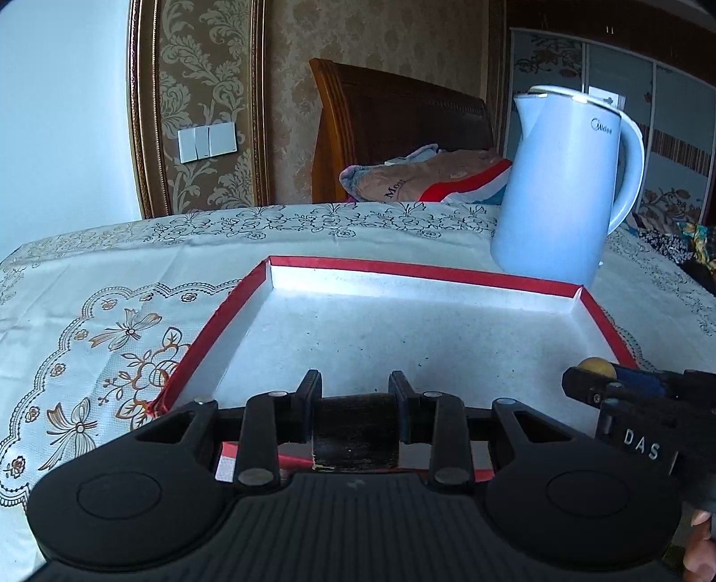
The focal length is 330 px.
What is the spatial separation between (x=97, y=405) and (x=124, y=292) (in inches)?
6.68

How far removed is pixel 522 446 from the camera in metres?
0.07

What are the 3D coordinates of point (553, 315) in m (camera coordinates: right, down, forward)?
(0.197, 0.018, 0.290)

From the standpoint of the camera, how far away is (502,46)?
7.107 ft

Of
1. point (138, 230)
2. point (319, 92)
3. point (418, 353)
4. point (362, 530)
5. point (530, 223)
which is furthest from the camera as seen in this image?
point (319, 92)

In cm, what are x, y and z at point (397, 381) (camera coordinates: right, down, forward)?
(1.7, 3.2, 12.8)

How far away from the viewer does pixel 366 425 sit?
0.347ft

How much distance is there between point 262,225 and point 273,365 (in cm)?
28.7

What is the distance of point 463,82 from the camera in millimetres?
1886

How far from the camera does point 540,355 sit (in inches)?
9.67

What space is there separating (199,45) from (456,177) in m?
1.00

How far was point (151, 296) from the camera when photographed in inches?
12.07

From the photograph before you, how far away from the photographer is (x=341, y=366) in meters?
0.24

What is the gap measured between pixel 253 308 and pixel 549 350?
0.846 ft

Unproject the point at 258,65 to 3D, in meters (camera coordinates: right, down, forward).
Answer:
(-0.279, -0.675, 0.774)

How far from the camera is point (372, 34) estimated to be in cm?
111.4

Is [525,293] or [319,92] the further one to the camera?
[319,92]

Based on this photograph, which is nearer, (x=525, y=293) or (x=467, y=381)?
(x=467, y=381)

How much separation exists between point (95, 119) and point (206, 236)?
1.747ft

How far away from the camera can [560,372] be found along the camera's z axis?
0.750ft

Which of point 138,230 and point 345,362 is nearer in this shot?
point 345,362

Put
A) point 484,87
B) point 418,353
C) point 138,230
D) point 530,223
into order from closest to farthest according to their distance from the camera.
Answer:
1. point 418,353
2. point 530,223
3. point 138,230
4. point 484,87

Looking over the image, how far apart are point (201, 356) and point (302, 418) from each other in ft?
0.45
